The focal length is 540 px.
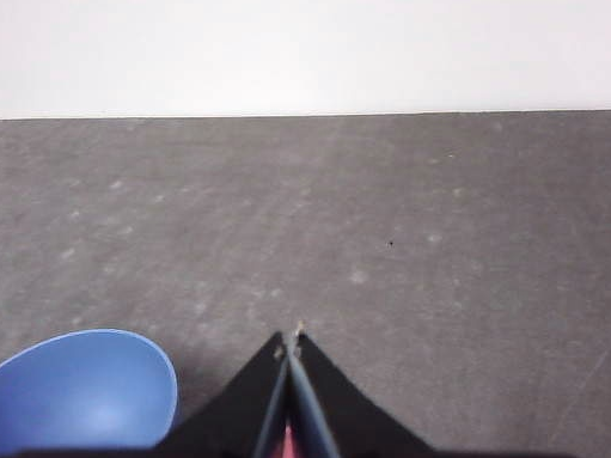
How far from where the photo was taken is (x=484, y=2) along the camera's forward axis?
0.659 metres

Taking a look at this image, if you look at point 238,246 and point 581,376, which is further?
point 238,246

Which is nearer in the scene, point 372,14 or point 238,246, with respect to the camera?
point 238,246

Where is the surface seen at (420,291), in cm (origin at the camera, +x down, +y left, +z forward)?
(5.3, -9.8, 46.4)

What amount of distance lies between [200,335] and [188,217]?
192mm

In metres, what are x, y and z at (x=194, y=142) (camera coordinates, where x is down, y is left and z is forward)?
(-0.123, 0.159, 0.770)

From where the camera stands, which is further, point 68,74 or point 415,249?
point 68,74

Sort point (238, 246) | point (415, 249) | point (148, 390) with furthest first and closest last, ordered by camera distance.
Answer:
1. point (238, 246)
2. point (415, 249)
3. point (148, 390)

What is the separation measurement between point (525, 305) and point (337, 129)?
390 millimetres

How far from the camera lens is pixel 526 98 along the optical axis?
2.325 feet

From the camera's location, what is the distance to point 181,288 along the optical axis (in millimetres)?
508

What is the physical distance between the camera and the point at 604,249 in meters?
0.475

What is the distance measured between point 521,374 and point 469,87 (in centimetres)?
44.8

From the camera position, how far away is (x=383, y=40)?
0.713 meters

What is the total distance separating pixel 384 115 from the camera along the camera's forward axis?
75.9 cm

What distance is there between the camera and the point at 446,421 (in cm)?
35.9

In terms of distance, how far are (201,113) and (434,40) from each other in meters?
0.365

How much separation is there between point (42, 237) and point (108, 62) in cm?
34.9

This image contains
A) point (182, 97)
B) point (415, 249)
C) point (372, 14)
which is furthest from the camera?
point (182, 97)

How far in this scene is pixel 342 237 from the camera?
540mm

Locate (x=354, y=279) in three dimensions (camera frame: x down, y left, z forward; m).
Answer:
(0.046, -0.044, 0.487)

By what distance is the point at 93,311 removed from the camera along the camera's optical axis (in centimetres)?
49.8

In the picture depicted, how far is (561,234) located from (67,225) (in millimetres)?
530
